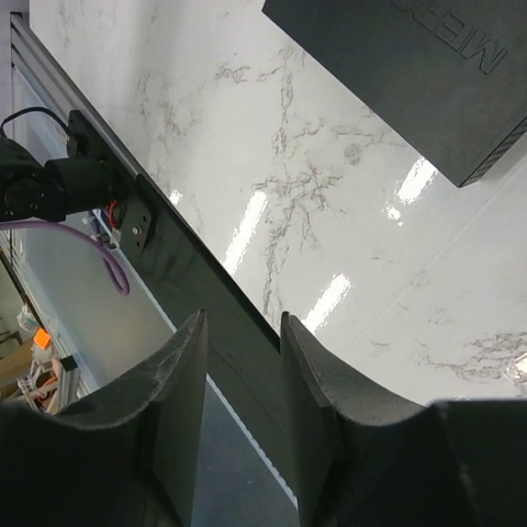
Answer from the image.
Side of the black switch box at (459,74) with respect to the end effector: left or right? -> right
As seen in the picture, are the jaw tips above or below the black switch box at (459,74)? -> below
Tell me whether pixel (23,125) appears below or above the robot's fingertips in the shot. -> above
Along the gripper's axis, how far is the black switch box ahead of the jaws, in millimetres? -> 105 mm
